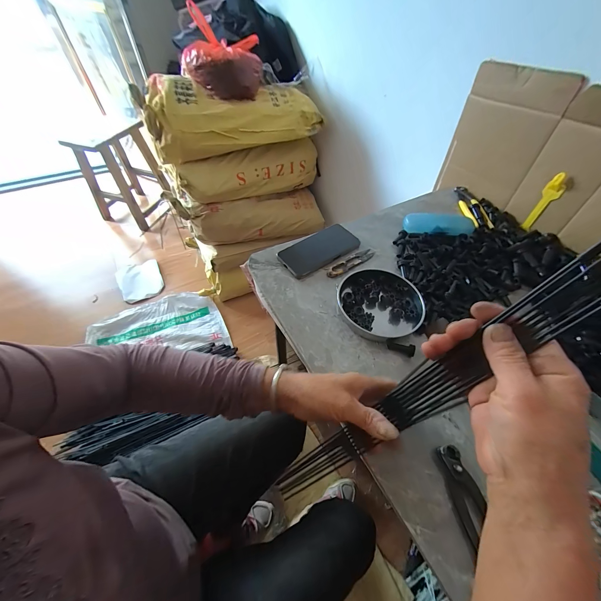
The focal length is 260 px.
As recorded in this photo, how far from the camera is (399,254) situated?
545mm

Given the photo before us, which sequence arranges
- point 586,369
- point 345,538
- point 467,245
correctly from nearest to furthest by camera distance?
point 586,369 → point 345,538 → point 467,245

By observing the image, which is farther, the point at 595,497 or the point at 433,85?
the point at 433,85

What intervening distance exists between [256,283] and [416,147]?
1640 mm

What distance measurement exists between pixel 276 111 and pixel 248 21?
655 mm

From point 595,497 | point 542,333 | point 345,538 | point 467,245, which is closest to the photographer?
point 542,333

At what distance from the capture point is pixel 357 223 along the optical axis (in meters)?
0.594

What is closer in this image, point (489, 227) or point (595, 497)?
point (595, 497)

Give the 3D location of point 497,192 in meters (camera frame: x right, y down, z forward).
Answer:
(0.496, -0.272, 0.654)

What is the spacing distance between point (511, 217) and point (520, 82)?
27.5 centimetres

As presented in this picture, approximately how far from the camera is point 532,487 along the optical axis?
0.508 ft

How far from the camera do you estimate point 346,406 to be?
281mm

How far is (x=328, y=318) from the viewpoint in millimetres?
443

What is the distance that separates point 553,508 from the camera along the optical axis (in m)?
0.148

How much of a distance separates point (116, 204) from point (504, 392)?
265.6 centimetres

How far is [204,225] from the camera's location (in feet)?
3.751

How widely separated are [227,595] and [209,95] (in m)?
1.424

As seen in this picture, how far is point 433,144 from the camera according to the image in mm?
1482

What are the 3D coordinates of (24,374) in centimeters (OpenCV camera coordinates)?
(-22.0, 5.9, 20.7)

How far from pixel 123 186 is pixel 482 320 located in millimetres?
2479

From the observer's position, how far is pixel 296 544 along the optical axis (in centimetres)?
44.4

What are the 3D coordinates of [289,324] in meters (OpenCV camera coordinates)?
(-0.018, 0.041, 0.434)

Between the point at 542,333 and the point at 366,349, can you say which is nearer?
the point at 542,333
